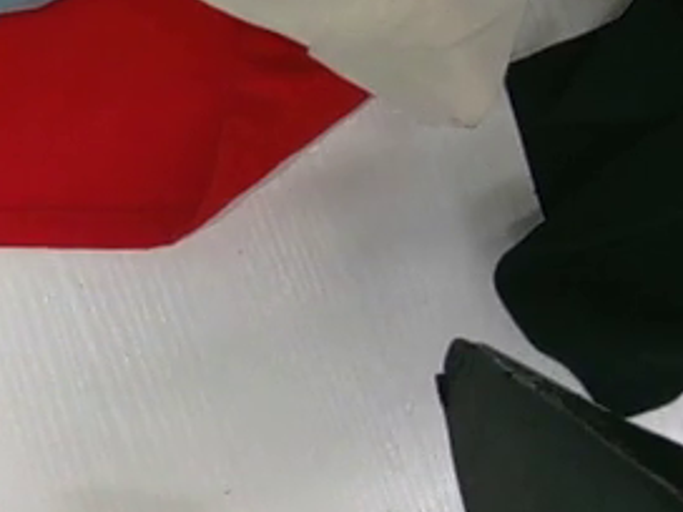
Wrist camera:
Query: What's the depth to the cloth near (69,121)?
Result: about 34.2 cm
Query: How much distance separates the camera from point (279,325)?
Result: about 34.1 cm
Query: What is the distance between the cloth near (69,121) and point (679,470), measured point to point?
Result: about 28.5 cm
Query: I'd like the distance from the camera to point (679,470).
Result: about 9.7 cm
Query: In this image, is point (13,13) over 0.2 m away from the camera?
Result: yes
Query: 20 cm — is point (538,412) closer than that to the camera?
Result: yes
